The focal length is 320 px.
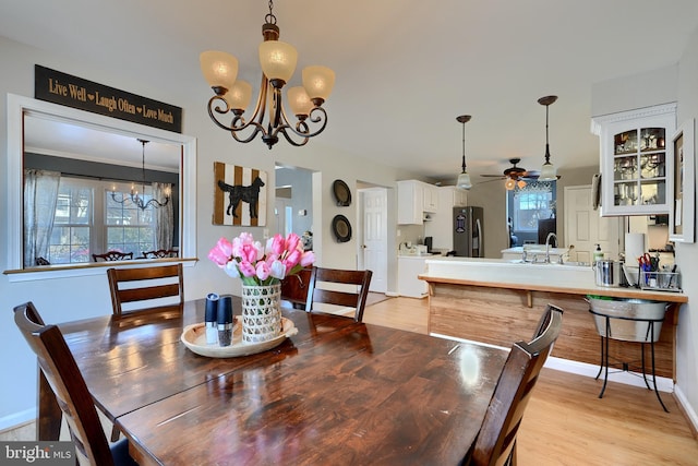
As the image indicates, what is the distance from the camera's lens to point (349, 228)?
485cm

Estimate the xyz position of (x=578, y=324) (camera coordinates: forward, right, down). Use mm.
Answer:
(2820, 2000, 798)

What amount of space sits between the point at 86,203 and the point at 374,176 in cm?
493

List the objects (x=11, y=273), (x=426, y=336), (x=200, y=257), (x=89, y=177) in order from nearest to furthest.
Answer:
(x=426, y=336)
(x=11, y=273)
(x=200, y=257)
(x=89, y=177)

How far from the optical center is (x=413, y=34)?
1985mm

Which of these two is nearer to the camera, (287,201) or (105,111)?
(105,111)

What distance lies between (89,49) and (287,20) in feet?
4.66

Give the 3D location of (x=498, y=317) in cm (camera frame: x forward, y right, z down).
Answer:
(320, 148, 83)

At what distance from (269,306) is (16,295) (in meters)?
2.01

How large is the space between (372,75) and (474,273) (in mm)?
2175

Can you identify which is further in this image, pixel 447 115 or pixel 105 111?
pixel 447 115

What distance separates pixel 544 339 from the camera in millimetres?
637

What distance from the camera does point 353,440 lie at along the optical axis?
0.69 meters

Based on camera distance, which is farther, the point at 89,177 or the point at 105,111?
the point at 89,177

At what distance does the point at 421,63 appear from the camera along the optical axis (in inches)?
92.4

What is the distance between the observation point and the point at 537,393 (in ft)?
8.05

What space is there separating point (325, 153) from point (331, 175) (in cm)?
30

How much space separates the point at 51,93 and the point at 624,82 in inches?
168

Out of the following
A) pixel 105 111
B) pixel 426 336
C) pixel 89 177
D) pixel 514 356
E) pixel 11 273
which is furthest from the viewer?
pixel 89 177

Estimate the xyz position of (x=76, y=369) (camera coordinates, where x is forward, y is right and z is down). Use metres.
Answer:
(0.75, -0.63, 0.31)

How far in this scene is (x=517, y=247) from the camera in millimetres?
7164

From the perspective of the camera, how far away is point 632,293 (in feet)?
7.97

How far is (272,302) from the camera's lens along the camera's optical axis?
4.10 ft
